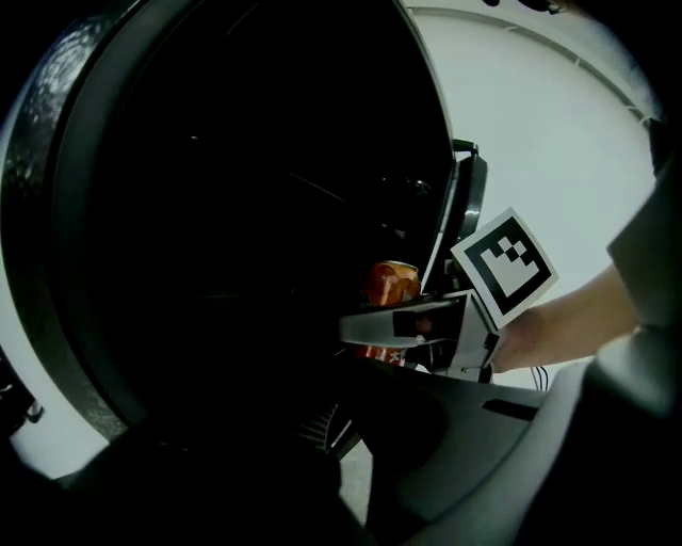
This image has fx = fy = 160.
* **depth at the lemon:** Not in view
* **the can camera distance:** 5.7 in
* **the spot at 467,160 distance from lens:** 8.4 in
